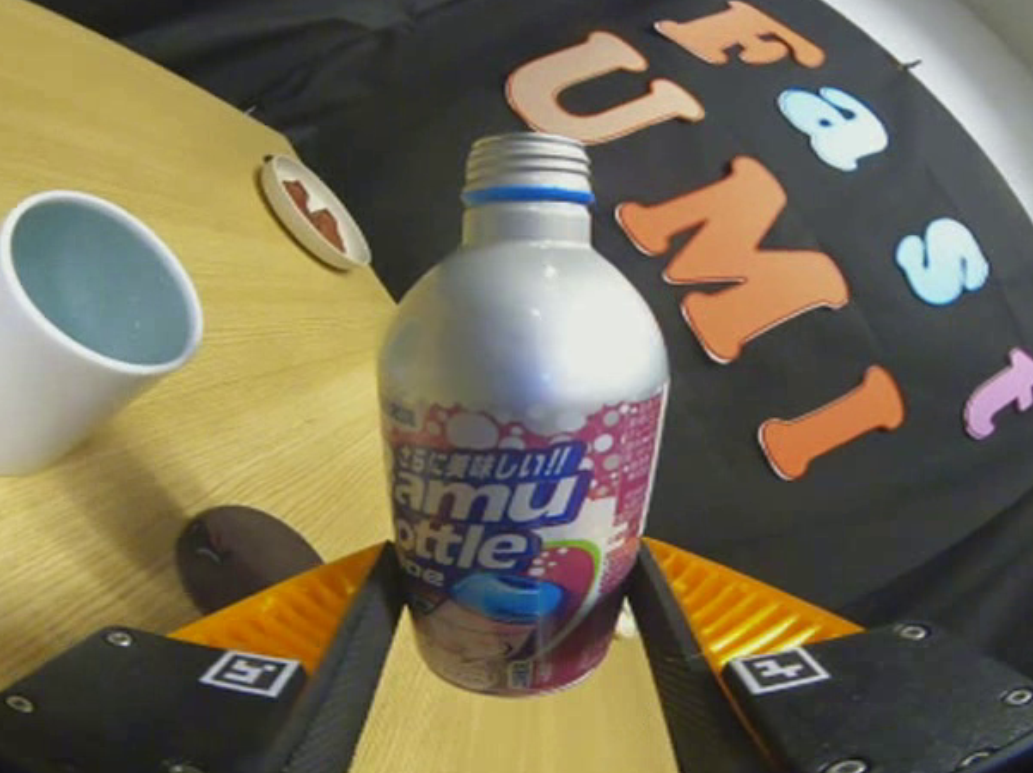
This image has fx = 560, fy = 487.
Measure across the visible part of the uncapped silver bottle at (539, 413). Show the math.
Physical size: about 6.0 cm
Edges: (382, 428), (667, 402)
Apparent size = sqrt((667 - 382)^2 + (428 - 402)^2) = 286 px
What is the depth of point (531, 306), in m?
0.104
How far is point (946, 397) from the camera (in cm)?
78.3
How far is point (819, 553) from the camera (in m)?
0.819
